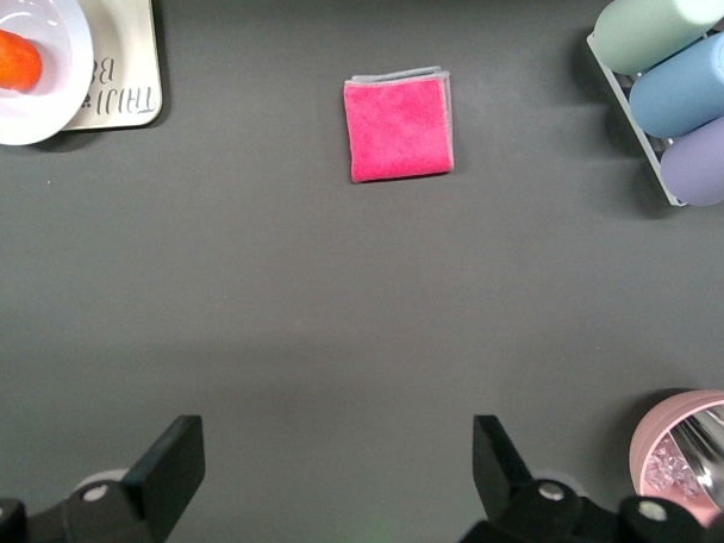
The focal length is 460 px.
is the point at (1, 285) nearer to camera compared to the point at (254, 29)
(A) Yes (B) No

(B)

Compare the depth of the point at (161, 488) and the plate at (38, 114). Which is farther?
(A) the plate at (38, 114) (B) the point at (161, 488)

(A)

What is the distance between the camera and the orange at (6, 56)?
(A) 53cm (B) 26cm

(A)

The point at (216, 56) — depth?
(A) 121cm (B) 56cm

(B)

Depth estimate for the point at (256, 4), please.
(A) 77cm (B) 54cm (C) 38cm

(B)

